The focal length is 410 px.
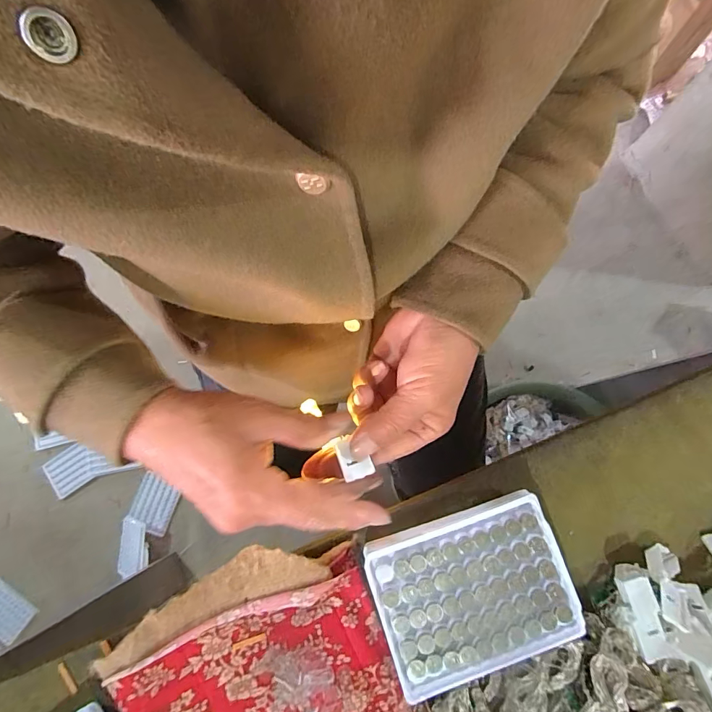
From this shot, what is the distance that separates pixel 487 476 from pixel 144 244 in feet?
0.897

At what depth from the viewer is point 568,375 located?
1.028 metres

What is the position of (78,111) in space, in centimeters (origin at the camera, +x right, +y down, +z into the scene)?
(-7.4, -6.5, 11.3)

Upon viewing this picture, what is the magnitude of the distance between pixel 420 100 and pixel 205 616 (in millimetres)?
334

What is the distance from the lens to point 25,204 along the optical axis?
161 mm

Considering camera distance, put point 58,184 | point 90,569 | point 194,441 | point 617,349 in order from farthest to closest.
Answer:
point 617,349
point 90,569
point 194,441
point 58,184

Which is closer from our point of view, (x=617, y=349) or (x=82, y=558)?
(x=82, y=558)

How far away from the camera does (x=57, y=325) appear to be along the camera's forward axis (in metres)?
0.242

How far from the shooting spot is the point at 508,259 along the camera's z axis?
0.253 metres

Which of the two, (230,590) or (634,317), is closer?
(230,590)

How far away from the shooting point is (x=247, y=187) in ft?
0.636

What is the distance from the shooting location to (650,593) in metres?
0.264

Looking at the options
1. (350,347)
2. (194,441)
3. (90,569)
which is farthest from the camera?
(90,569)

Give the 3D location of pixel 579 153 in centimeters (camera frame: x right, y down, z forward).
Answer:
(14.5, -13.1, 26.3)

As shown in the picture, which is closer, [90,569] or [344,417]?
[344,417]

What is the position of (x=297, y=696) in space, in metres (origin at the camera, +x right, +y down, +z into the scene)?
(-0.038, 0.224, 0.266)

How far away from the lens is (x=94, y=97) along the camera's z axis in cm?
11.3

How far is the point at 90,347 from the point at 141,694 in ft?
0.733

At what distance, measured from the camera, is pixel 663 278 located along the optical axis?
1108 millimetres

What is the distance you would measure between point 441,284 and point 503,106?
0.332 feet

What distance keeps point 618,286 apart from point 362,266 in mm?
1089

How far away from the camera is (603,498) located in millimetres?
305

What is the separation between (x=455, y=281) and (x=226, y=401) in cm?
15.9
